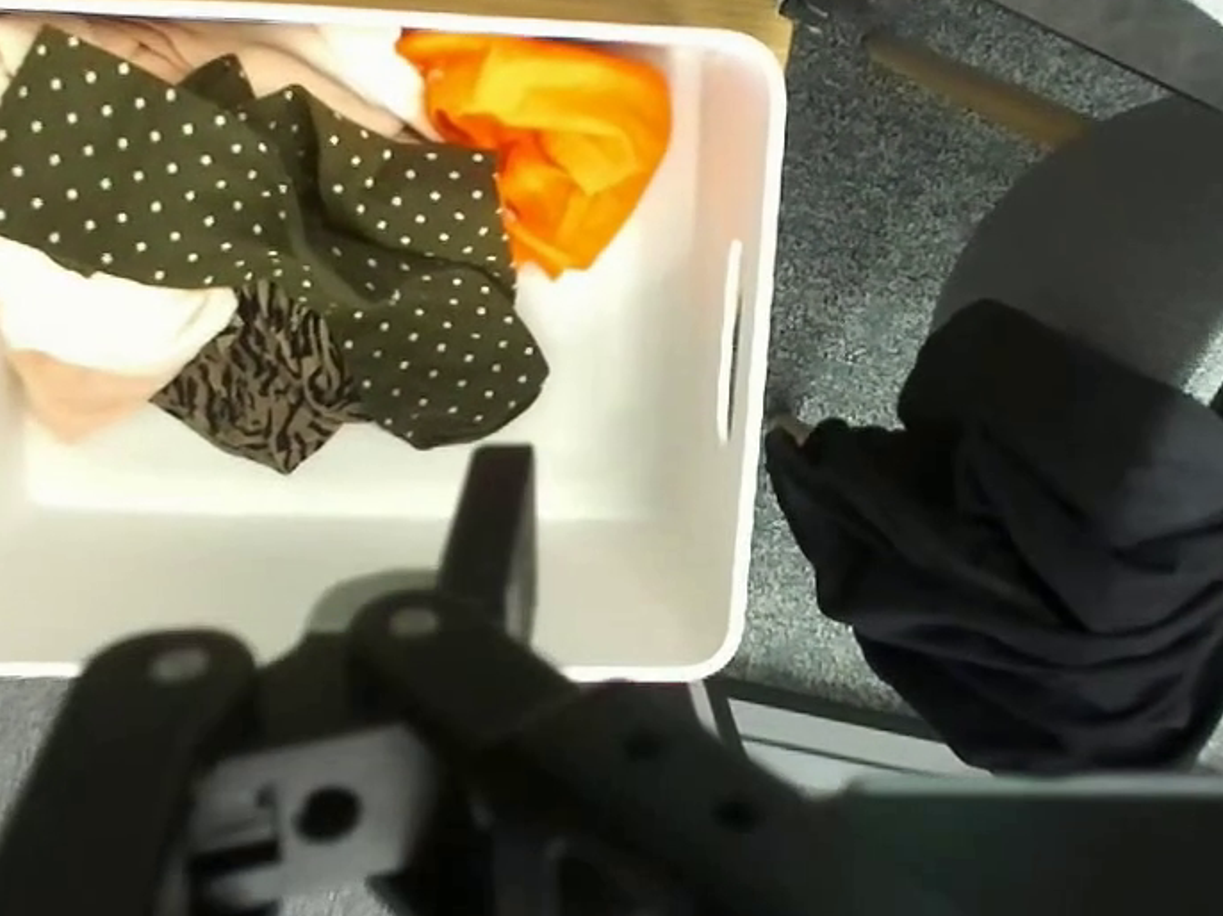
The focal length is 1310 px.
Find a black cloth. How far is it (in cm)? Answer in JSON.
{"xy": [1031, 537], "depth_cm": 60.9}
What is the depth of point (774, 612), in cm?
149.9
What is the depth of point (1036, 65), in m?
1.356
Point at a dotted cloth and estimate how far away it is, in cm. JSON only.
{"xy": [175, 179], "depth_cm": 56.3}
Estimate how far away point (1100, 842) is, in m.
0.091
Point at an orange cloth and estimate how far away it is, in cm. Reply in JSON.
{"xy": [558, 138], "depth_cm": 63.2}
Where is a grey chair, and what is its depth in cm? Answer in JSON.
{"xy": [1140, 218], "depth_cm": 75.8}
